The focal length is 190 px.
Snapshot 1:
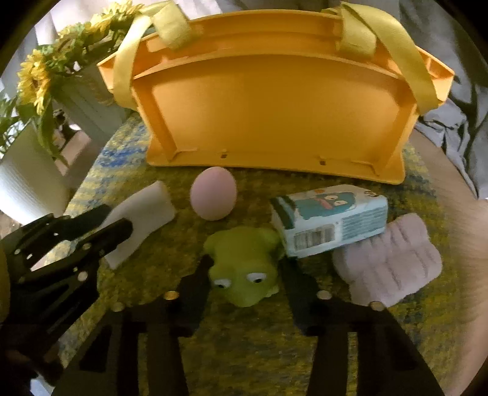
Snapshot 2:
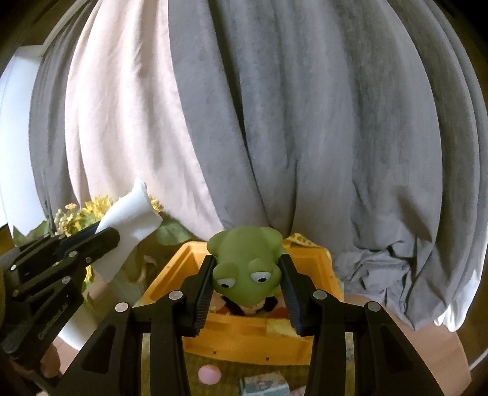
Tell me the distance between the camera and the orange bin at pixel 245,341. It's about 268 mm away.
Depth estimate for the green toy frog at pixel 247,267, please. Its depth is about 87 mm.
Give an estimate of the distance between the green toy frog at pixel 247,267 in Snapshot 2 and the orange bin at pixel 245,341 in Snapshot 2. Straight line: 271 mm.
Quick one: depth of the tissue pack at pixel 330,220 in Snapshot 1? Maybe 95 mm.
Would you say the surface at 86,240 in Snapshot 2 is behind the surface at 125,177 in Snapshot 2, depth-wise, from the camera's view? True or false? False
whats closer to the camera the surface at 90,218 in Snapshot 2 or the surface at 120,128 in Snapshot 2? It looks like the surface at 90,218 in Snapshot 2 is nearer.
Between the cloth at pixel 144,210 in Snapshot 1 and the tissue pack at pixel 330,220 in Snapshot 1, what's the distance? Close to 139 mm.
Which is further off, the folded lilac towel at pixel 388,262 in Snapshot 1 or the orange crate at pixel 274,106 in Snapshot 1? The orange crate lies farther out.
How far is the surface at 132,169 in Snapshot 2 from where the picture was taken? 408 mm or so.
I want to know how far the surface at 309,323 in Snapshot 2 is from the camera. I'd estimate 62 mm.
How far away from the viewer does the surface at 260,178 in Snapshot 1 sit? It's roughly 173 mm from the lens.
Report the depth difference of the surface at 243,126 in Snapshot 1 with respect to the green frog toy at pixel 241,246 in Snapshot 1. Depth difference is 43 mm.
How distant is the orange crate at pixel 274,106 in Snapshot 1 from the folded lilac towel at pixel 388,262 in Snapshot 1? About 132 mm.
